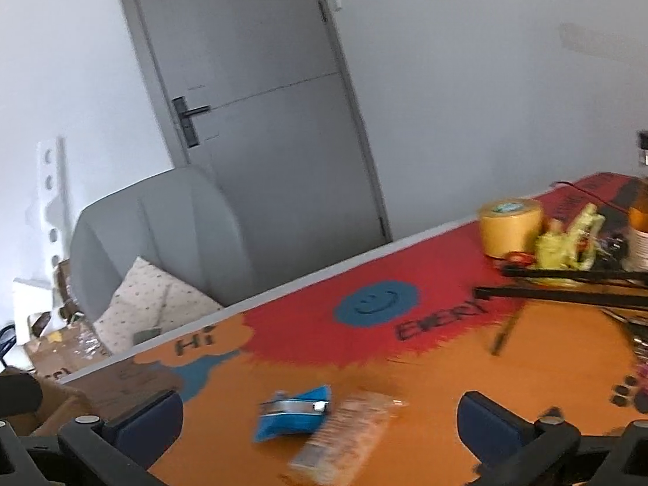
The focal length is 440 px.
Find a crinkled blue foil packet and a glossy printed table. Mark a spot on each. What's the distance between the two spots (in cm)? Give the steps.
Crinkled blue foil packet: pixel (292, 417), depth ≈ 31.4 cm
Glossy printed table: pixel (566, 371), depth ≈ 29.5 cm
Offset in the image plane ≈ 21.4 cm
Depth offset = 31.4 - 29.5 = 1.9 cm
Total distance = √(offset in the image plane² + depth offset²) = √(21.4² + 1.9²) = 21.5 cm
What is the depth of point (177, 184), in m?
1.085
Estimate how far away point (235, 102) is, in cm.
178.8
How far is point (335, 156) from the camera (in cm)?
199.5
